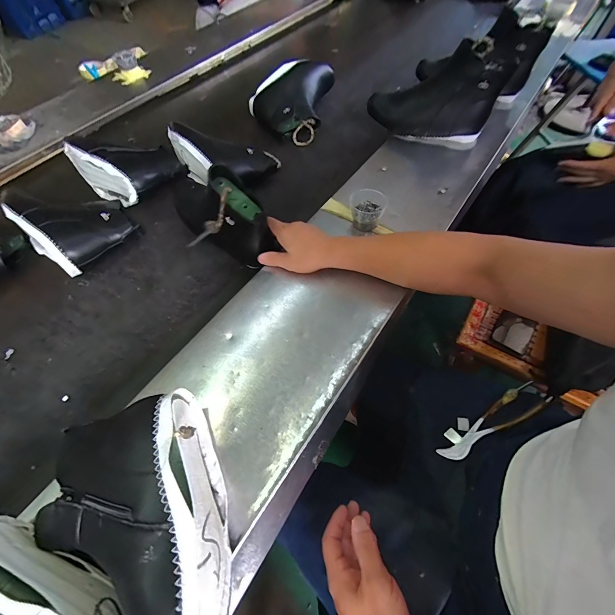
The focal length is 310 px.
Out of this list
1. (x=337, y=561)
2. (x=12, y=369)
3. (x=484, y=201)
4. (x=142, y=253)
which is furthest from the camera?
(x=484, y=201)

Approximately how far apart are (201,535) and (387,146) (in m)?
0.81

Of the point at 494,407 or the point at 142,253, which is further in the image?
the point at 142,253

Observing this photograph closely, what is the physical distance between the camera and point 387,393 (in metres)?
0.59

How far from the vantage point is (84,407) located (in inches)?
17.54

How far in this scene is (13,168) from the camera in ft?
2.29

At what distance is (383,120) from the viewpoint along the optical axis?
707 millimetres

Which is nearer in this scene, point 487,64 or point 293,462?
point 293,462

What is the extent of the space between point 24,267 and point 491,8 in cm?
198.0

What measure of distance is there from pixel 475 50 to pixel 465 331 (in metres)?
0.57

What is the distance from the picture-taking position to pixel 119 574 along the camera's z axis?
0.862ft

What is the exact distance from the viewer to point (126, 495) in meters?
0.28

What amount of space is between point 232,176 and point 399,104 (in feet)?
1.46

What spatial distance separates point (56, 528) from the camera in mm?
301

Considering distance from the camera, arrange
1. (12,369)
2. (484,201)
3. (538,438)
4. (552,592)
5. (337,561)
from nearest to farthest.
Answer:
(552,592) → (337,561) → (538,438) → (12,369) → (484,201)

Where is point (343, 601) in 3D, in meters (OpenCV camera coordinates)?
(0.036, 0.291, 0.302)

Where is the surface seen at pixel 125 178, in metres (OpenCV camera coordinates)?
(-0.365, -0.259, 0.613)

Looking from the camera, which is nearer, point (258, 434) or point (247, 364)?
point (258, 434)

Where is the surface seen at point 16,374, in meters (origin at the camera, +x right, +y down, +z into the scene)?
(-0.456, 0.105, 0.480)

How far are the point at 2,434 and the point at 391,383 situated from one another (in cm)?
61.5

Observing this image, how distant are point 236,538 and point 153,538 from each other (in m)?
0.11

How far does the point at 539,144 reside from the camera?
1.54 meters

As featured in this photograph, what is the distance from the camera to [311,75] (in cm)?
80.4
